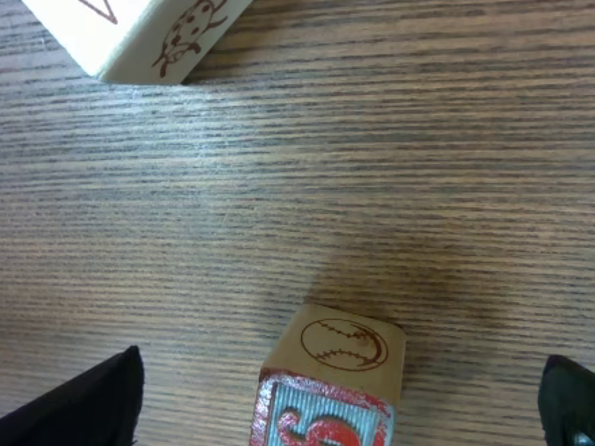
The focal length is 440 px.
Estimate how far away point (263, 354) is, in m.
0.128
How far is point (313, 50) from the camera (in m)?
0.105
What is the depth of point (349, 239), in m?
0.114
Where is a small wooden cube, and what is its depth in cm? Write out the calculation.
Location: (334, 380)
Endpoints: (260, 378), (398, 400)
Size in the image = sqrt((398 - 260)**2 + (400 - 378)**2) = 140 px
Real size ~ 3.0 cm
Distance = focal length * real size / size in the image = 440 * 3.0 / 140 = 9.4 cm
